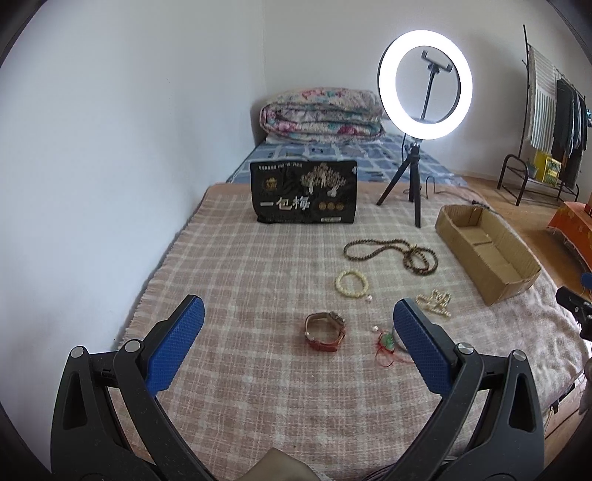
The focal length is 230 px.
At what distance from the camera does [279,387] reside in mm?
241

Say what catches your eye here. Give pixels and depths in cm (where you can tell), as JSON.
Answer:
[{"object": "black snack bag", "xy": [305, 192], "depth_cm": 50.7}, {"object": "folded quilt", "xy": [321, 114], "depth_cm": 114.4}, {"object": "open cardboard box", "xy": [488, 251], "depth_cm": 39.9}, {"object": "red-strapped watch", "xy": [325, 331], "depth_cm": 30.9}, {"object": "brown bead necklace", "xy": [408, 251]}, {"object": "pearl necklace", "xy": [434, 302]}]

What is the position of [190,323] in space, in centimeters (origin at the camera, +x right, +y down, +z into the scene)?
(-4.9, 4.1, 9.1)

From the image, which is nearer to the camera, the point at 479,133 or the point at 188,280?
the point at 188,280

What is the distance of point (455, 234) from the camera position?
39.0 cm

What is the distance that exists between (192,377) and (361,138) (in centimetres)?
133.3

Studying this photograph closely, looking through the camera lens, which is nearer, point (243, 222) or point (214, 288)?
point (214, 288)

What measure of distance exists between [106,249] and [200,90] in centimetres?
53.7

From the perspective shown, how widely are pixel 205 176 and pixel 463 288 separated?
751mm

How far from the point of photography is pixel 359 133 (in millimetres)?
1196

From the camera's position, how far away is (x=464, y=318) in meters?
0.287

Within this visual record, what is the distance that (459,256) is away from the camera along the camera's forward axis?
385 millimetres

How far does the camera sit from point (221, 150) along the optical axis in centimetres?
78.3

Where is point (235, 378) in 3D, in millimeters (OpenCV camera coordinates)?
(-81, 192, 250)

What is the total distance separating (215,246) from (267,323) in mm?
226

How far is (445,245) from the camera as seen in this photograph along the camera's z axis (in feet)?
1.441

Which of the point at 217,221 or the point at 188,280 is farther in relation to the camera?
the point at 217,221

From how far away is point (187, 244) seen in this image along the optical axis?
47.9 cm
